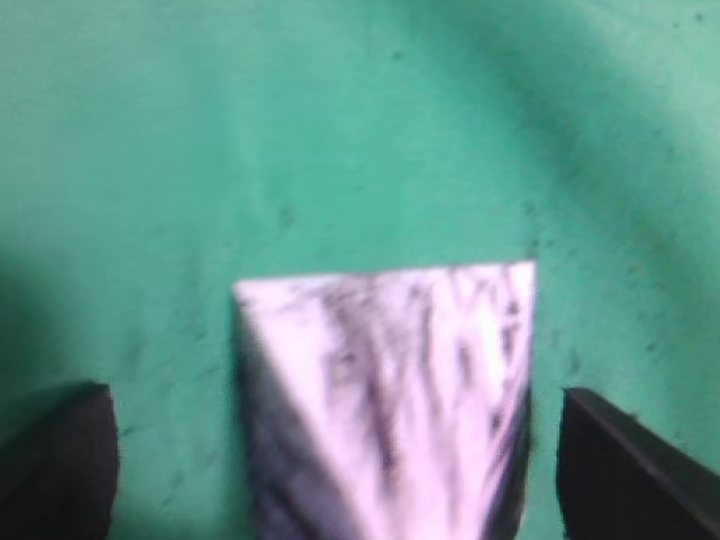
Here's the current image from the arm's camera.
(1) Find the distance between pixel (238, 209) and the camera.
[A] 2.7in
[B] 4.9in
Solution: B
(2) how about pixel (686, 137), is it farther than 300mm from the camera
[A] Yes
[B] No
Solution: B
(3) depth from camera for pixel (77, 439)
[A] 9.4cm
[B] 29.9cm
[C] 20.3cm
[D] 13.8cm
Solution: A
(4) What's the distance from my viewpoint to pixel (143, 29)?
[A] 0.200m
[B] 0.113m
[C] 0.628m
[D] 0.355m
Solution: B
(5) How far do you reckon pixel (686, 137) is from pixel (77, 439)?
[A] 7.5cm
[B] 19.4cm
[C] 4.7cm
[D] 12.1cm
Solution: D
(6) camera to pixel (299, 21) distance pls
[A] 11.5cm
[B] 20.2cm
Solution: A
